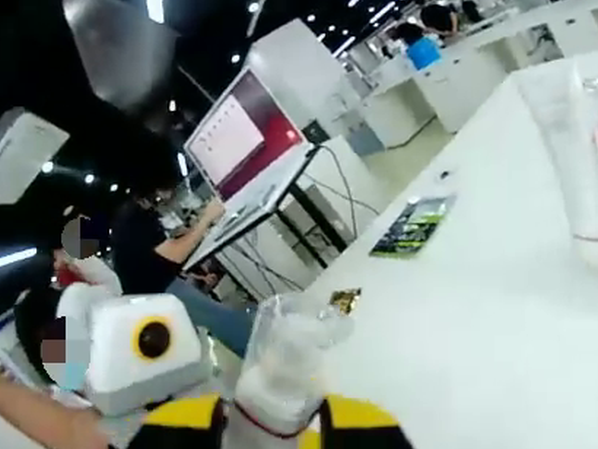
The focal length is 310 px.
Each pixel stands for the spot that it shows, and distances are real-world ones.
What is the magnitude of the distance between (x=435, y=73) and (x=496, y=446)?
10.112 ft

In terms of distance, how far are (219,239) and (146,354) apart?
47.0 centimetres

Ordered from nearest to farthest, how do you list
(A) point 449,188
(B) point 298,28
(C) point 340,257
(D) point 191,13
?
(A) point 449,188 < (C) point 340,257 < (D) point 191,13 < (B) point 298,28

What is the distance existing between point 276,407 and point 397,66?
3.814m

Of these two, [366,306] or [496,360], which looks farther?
[366,306]

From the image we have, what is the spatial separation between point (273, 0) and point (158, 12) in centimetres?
251.1

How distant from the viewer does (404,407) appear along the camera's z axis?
232mm

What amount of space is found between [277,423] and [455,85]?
10.067 feet

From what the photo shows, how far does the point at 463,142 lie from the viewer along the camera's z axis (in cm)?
62.7

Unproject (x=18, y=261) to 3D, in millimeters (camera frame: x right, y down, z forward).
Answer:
(-4209, 407, 3141)

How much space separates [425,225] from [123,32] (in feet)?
2.284

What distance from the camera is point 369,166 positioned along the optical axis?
403.2 centimetres

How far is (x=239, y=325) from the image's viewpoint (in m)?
1.545

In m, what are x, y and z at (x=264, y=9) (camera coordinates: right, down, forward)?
(-0.414, -3.333, 3.831)

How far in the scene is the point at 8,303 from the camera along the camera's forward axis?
3072 mm

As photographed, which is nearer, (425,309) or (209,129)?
(425,309)

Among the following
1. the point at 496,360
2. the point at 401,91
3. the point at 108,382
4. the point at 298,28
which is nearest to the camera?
the point at 108,382

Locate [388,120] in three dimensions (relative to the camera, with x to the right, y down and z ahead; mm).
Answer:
(1170, -1363, 3695)

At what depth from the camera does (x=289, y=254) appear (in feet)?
6.517

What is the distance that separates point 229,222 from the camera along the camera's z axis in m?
0.606

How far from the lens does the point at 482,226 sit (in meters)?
0.365

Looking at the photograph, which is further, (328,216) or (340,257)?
(328,216)

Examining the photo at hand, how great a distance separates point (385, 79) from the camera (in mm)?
3427
